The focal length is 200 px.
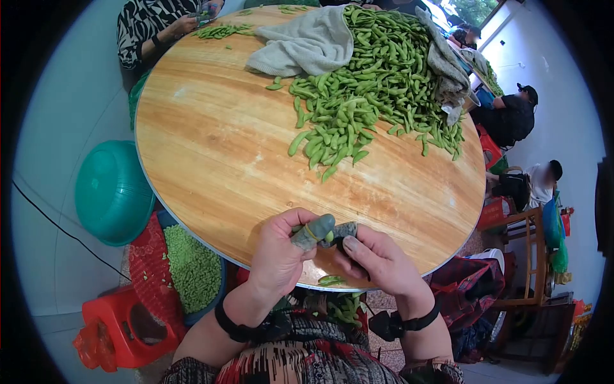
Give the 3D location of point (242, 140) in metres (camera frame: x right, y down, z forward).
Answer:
(-0.118, -0.114, 0.312)

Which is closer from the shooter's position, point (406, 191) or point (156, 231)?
point (406, 191)

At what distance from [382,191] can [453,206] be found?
219mm

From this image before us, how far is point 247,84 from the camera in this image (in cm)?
34.7

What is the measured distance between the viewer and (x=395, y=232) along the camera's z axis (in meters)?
0.328

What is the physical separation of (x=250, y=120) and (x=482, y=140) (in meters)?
1.858

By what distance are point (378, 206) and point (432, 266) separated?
179 mm

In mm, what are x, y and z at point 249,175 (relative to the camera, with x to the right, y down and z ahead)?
(-99, -50, 300)

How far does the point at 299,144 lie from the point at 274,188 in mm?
93

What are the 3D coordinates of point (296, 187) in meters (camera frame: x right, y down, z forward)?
(-0.023, -0.030, 0.310)

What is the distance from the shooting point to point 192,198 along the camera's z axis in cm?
26.9

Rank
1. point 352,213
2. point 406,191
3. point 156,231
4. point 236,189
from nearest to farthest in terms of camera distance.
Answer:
point 236,189, point 352,213, point 406,191, point 156,231

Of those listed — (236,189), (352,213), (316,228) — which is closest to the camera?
(316,228)

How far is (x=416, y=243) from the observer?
333 millimetres

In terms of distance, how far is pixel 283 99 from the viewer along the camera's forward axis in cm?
35.6

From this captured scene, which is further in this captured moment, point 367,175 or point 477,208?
point 477,208

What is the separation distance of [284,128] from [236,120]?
0.092 meters

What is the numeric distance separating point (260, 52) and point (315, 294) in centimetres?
63.3

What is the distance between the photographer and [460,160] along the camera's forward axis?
438 millimetres

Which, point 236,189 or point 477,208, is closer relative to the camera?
point 236,189

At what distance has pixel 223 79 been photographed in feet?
1.113

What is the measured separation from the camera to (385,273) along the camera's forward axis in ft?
0.637

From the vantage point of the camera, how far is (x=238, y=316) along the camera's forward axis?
200mm
